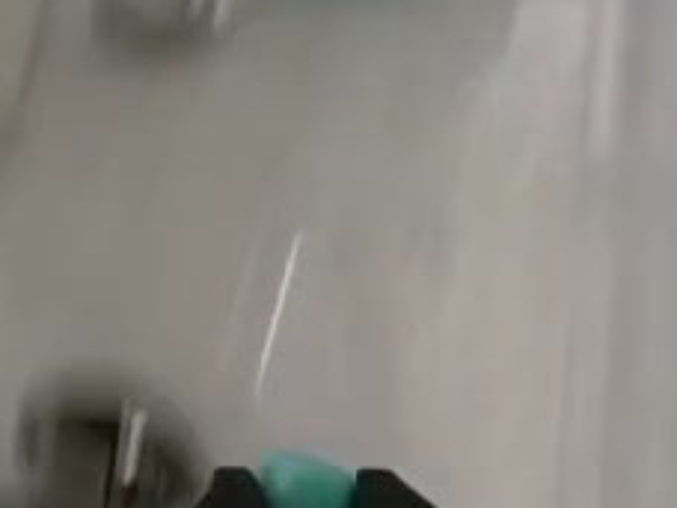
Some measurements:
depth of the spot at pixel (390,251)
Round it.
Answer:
The camera is 32 centimeters from the spot at pixel (390,251).
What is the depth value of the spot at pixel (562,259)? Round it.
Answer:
Its depth is about 32 centimeters.
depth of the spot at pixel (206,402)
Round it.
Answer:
It's about 28 centimeters away.
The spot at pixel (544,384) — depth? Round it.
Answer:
29 centimeters.
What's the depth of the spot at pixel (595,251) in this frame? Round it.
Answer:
Close to 33 centimeters.
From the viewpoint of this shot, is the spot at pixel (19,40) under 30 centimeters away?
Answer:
No.
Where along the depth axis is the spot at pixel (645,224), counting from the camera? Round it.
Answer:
33 centimeters.
